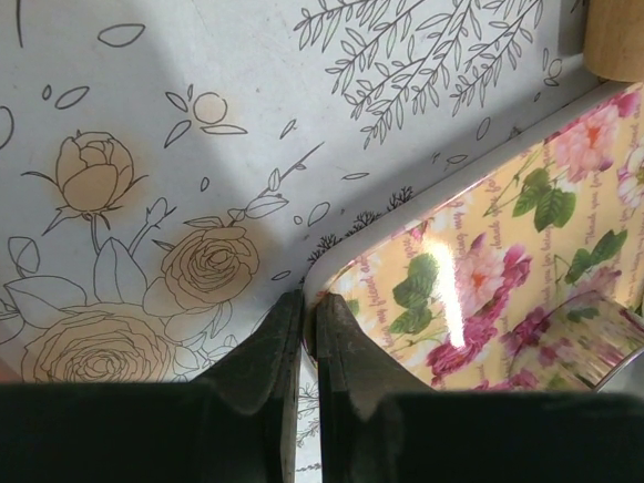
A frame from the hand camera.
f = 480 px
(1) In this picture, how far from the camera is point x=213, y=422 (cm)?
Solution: 3.5
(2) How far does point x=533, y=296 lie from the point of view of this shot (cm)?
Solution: 20.6
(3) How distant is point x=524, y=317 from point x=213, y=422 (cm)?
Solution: 20.3
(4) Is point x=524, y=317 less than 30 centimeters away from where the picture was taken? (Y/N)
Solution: Y
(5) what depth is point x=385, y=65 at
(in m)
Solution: 0.124
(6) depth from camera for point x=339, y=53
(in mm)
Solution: 116
